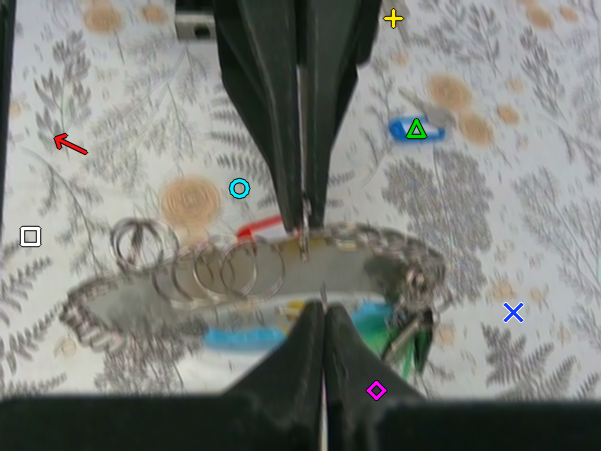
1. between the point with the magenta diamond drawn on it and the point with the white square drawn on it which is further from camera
The point with the white square drawn on it.
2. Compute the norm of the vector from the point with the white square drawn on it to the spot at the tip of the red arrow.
Around 73 millimeters.
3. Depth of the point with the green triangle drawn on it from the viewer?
Around 388 millimeters.
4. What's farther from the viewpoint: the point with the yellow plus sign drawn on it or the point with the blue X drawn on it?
The point with the yellow plus sign drawn on it.
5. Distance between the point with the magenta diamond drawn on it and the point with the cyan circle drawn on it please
Around 274 millimeters.
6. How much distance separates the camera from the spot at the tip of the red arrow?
Around 342 millimeters.
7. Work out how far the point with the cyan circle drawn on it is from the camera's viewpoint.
Around 345 millimeters.
